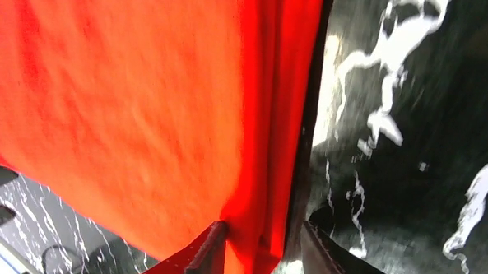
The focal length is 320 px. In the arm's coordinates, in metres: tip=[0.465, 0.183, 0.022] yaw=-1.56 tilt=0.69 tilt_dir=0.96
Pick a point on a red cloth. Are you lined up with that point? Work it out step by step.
Red cloth: at (152, 98)
Where the gripper would land if it went straight down: (262, 226)
Gap right in the picture ≈ -0.058 m
Gap up in the picture ≈ 0.053 m
Picture right, in the arm's axes = (cos(yaw), sin(yaw)) = (cos(-1.56), sin(-1.56)) = (0.011, -1.000)
Picture up, in the arm's axes = (-sin(yaw), cos(yaw)) = (1.000, 0.011)
Move = gap right × picture right + gap up × picture up = -0.058 × (0.011, -1.000) + 0.053 × (1.000, 0.011) = (0.052, 0.059) m
Goal = tip + move = (0.465, 0.183) + (0.052, 0.059) = (0.517, 0.242) m
Length of the move = √(0.052² + 0.059²) = 0.079 m
Lined up (within 0.02 m)? 0.079 ≥ 0.02, so no
